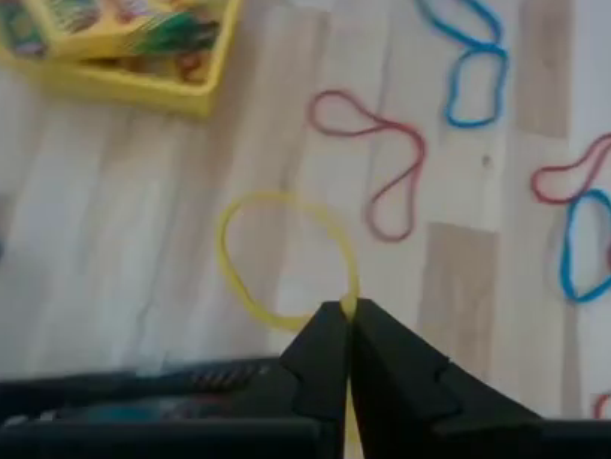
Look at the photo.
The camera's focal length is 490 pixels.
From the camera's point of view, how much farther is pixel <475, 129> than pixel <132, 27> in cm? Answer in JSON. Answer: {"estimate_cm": 6.0}
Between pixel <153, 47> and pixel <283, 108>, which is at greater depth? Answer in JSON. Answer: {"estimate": "pixel <283, 108>"}
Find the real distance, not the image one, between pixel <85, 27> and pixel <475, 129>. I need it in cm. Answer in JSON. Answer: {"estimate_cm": 25.0}
